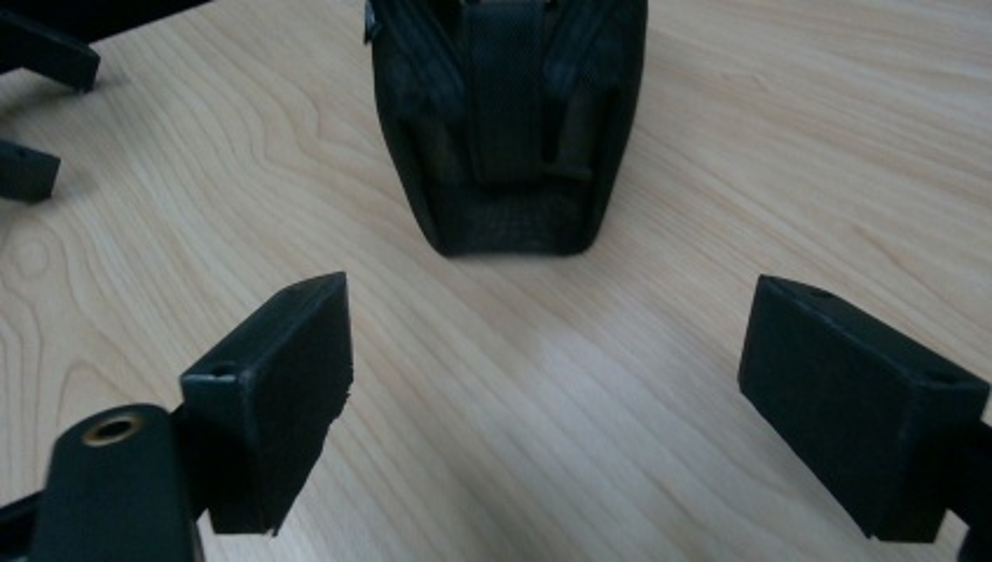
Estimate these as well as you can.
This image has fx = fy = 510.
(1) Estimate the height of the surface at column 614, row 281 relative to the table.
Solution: around 0 inches
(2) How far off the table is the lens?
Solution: around 5 inches
